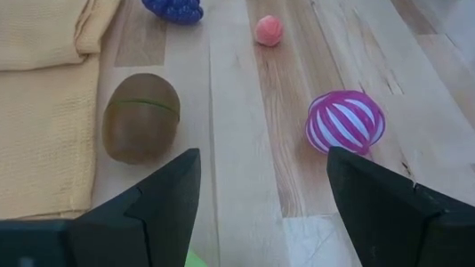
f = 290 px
Query: Does a 30 mm opening suffice to grasp the brown kiwi at (140, 116) across its width?
A: Yes
B: No
Result: B: No
Query: Which one is more distant from the lens: the yellow cloth at (23, 93) or the brown kiwi at (140, 116)?
A: the yellow cloth
B: the brown kiwi
Result: A: the yellow cloth
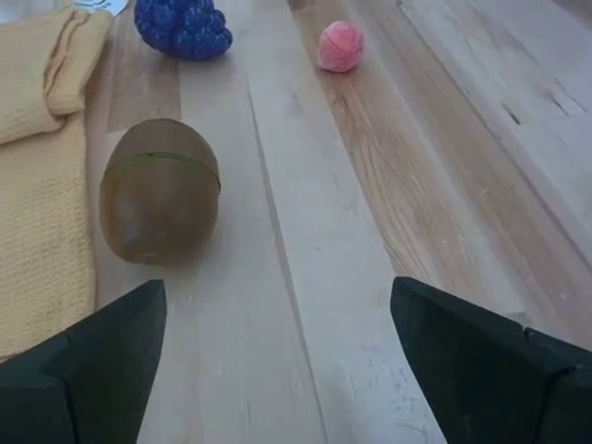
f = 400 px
Query: Which one is more distant from the lens: the brown kiwi at (158, 186) or the small pink fruit at (341, 46)?
A: the brown kiwi
B: the small pink fruit
Result: B: the small pink fruit
